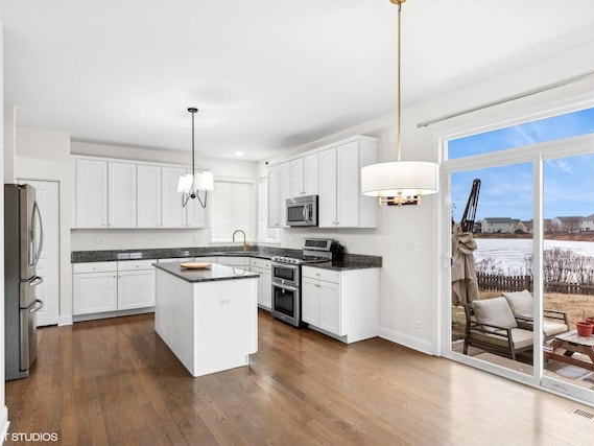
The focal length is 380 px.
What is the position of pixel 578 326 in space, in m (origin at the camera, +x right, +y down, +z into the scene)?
(2.21, 0.81, 2.89)

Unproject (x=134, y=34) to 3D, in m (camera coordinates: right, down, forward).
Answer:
(-1.14, -1.32, 2.66)

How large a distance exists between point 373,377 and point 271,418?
109cm

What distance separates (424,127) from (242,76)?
196 cm

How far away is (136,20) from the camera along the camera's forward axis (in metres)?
2.47

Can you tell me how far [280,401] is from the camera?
2889 mm

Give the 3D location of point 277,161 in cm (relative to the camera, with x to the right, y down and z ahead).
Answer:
(-35, -108, 659)

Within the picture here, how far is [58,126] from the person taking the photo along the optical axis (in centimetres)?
497

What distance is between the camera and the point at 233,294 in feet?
11.9

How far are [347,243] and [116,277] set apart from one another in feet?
11.2

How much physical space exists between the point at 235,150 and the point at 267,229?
1649 millimetres

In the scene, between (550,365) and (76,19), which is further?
(550,365)

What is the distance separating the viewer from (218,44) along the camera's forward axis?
2.78 m

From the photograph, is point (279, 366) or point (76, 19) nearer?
point (76, 19)

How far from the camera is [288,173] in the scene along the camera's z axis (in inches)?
229

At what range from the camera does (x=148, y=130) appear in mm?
5151

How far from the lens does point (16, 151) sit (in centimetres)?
494

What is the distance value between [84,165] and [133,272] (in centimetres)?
171

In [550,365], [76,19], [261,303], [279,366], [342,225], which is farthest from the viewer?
[261,303]

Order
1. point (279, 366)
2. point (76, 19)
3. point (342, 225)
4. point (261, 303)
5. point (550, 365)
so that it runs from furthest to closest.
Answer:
1. point (261, 303)
2. point (342, 225)
3. point (279, 366)
4. point (550, 365)
5. point (76, 19)

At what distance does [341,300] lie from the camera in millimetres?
4255

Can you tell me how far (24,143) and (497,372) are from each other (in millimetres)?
6112

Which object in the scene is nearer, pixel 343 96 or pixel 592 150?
pixel 592 150
